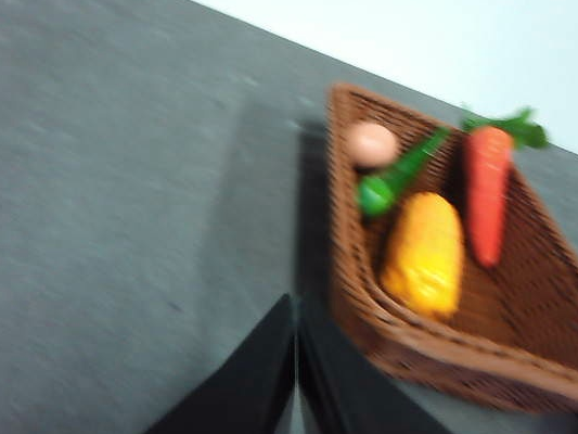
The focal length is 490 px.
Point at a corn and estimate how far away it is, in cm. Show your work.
Pixel: (424, 253)
Edge pixels: (388, 249), (464, 258)
Size in pixels = √((464 − 388)² + (258 − 249)²) = 77 px
Real size ≈ 5.1 cm
Distance from the camera = focal length × real size ÷ size in pixels = 490 × 5.1 ÷ 77 = 32.5 cm
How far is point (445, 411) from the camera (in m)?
0.28
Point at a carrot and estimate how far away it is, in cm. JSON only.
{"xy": [486, 194], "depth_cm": 42.7}
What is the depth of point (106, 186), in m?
0.32
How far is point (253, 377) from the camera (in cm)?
8.3
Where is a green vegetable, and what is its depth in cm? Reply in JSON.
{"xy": [397, 176], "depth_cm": 40.7}
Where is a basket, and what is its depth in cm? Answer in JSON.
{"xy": [461, 362], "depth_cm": 22.8}
